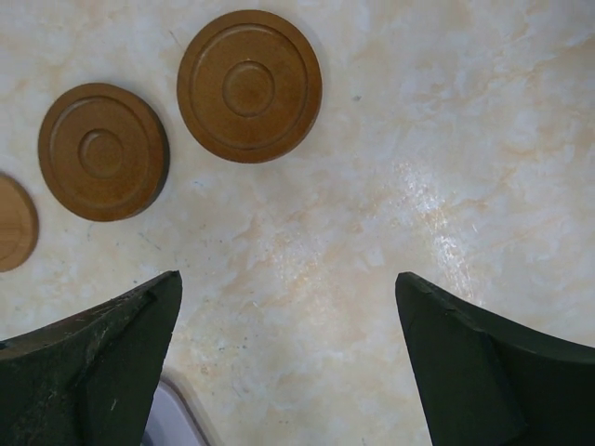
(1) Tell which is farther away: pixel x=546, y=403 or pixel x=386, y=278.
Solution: pixel x=386, y=278
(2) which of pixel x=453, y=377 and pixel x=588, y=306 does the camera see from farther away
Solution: pixel x=588, y=306
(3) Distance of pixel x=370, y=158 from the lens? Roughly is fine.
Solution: approximately 273 millimetres
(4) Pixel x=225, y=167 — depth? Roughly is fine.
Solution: approximately 288 millimetres
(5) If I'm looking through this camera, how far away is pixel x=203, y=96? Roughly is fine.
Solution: approximately 274 millimetres
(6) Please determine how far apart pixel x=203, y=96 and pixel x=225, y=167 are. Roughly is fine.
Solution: approximately 56 millimetres
